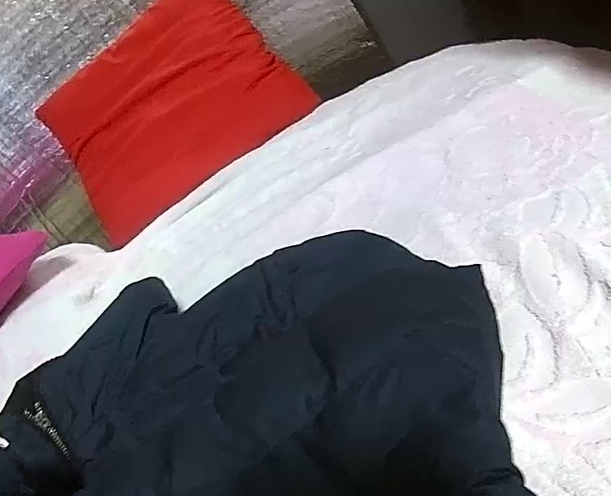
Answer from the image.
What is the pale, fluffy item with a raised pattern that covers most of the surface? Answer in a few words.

A plush blanket

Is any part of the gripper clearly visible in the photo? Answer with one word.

No

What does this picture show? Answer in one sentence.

A dark puffy garment with a zipper lies on a pale, textured blanket, with a red cushion-like item behind it and a bit of bright pink at the left edge.

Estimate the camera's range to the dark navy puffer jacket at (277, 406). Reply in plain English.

The dark navy puffer jacket at (277, 406) is at a depth of 20.6 cm.

